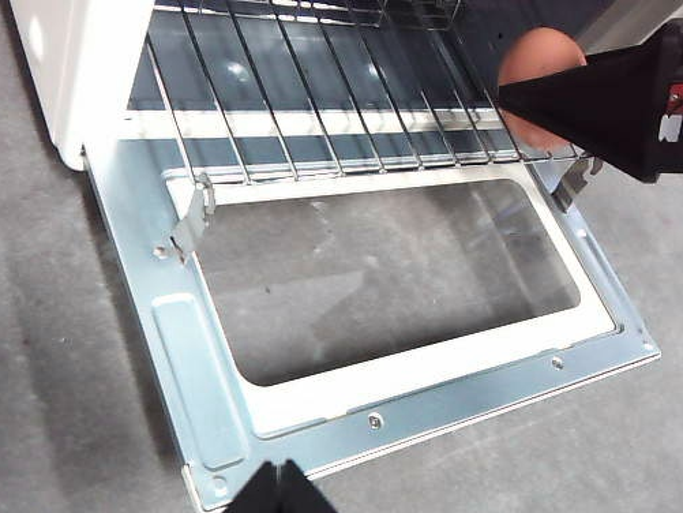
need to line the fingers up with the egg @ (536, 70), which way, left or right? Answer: Right, I think.
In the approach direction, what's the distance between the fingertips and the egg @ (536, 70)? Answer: 23.3 centimetres.
